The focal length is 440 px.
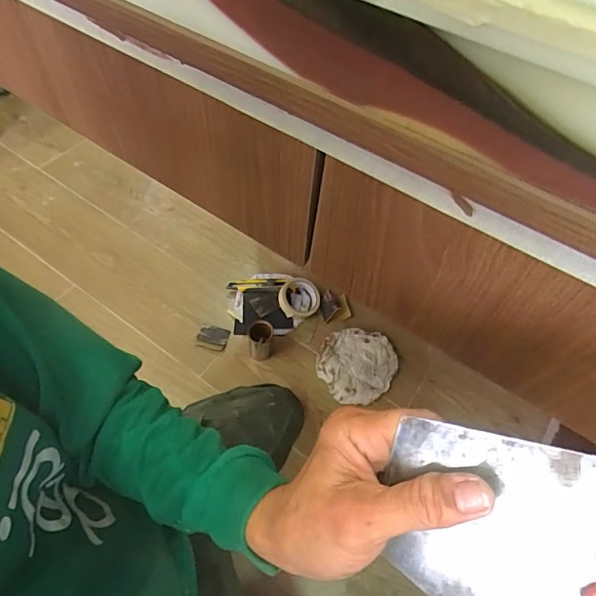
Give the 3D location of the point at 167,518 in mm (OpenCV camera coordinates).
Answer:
(-98, 166, 327)

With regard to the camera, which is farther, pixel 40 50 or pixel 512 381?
pixel 40 50

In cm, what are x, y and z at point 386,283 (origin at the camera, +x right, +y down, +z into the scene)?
(6.8, -1.1, 33.5)

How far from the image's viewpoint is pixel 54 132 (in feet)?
4.475

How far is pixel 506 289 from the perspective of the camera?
270 millimetres

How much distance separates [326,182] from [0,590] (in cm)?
31.5

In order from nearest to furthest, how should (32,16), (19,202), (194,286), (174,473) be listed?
(174,473), (32,16), (194,286), (19,202)

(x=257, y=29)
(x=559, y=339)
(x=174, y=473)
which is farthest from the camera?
(x=174, y=473)

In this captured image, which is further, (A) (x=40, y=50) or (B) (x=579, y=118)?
(A) (x=40, y=50)

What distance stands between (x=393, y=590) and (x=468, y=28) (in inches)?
33.73

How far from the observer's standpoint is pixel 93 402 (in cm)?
33.7

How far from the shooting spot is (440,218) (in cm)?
26.0

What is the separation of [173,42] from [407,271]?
0.218 metres

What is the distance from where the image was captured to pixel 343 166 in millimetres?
277

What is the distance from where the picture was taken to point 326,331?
1053mm

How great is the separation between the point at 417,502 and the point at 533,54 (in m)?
0.191

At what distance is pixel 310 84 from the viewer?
9.52 inches

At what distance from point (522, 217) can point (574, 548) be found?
5.91 inches

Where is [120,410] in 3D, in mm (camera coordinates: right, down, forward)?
(-143, 91, 351)

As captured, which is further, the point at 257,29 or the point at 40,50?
the point at 40,50

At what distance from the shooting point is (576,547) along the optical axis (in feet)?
0.599

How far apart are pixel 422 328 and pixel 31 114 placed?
155.5 cm

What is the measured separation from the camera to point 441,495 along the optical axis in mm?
198
